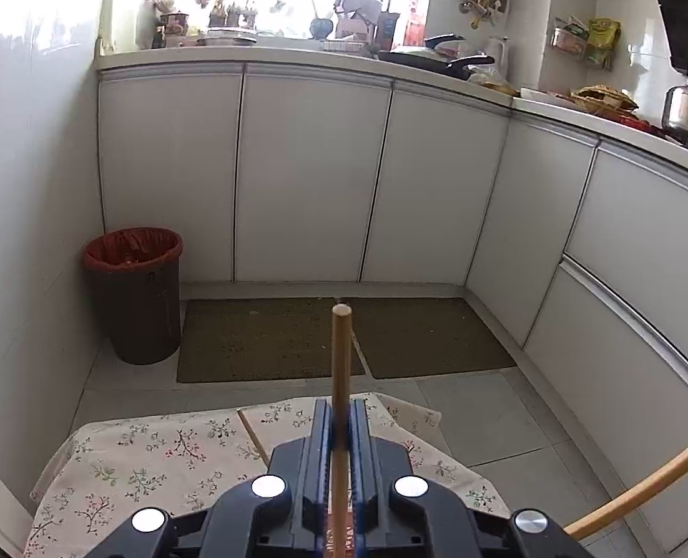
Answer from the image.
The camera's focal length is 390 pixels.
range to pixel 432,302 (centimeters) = 139.4
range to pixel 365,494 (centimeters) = 7.4
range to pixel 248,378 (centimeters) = 92.7
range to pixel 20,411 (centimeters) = 47.7
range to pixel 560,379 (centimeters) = 88.8
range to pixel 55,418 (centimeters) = 61.3
